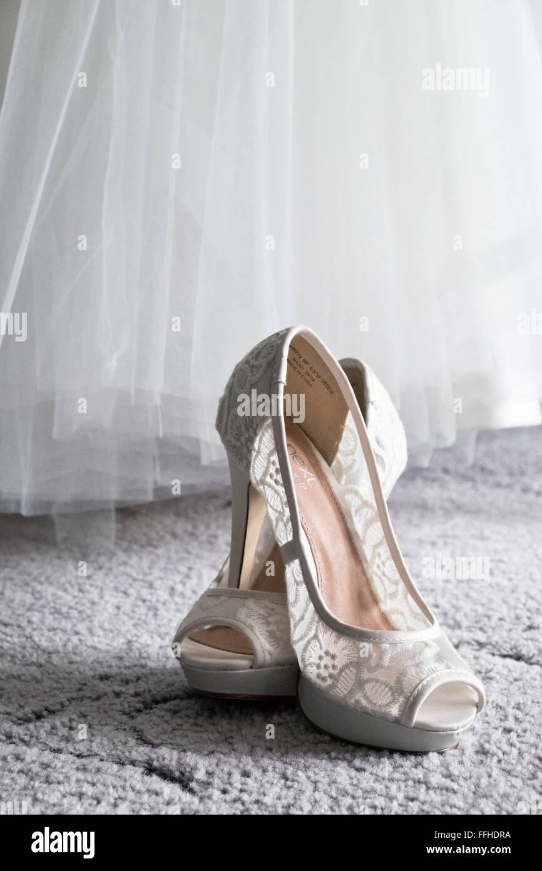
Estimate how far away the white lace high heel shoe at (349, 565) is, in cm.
70.1
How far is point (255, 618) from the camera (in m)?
0.707
